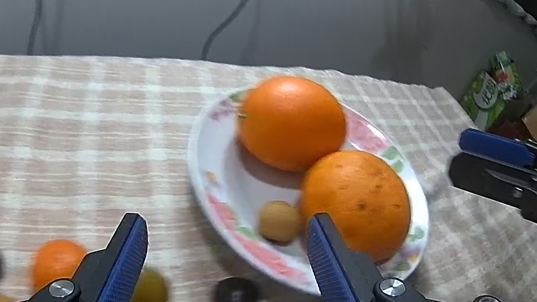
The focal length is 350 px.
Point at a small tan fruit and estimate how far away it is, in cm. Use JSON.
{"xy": [279, 222], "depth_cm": 19.4}
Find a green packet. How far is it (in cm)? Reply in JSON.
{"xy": [491, 88], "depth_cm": 68.2}
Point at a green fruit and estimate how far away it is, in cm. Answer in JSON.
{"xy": [148, 296], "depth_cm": 14.4}
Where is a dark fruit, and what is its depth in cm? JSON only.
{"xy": [235, 299], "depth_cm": 15.9}
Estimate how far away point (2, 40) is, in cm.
40.3
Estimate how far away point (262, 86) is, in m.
0.22
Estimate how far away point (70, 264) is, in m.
0.14
